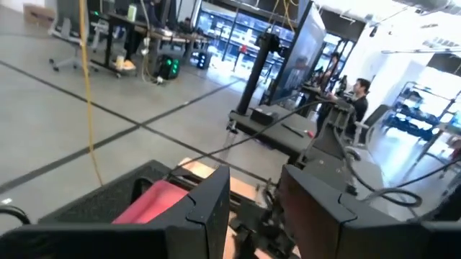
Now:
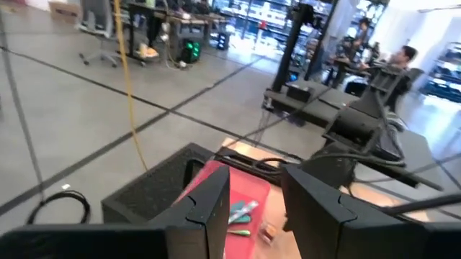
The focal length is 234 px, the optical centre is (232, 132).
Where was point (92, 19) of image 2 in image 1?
[67, 26]
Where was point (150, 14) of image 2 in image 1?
[131, 28]
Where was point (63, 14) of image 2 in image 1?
[38, 17]
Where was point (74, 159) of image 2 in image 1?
[24, 170]
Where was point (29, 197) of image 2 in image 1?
out of view
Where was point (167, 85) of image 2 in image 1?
[141, 99]
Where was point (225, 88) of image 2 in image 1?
[201, 106]
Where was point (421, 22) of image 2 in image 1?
[384, 62]
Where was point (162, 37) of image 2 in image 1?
[142, 51]
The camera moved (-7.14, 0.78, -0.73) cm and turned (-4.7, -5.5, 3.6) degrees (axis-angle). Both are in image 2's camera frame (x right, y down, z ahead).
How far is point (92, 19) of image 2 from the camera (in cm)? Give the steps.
Match in image 1: (67, 26)
Lens distortion: small
Without the rotation = (67, 26) rotated by (4.7, 5.5, -3.6) degrees = (87, 19)
Shift in x = 87 - 92 = -5 px, too small to triangulate
Estimated depth ~ 343.9 cm
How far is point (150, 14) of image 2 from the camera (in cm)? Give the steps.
Match in image 1: (131, 28)
Lens distortion: small
Without the rotation = (131, 28) rotated by (4.7, 5.5, -3.6) degrees = (146, 15)
Shift in x = 146 - 150 = -4 px, too small to triangulate
Estimated depth ~ 397.1 cm
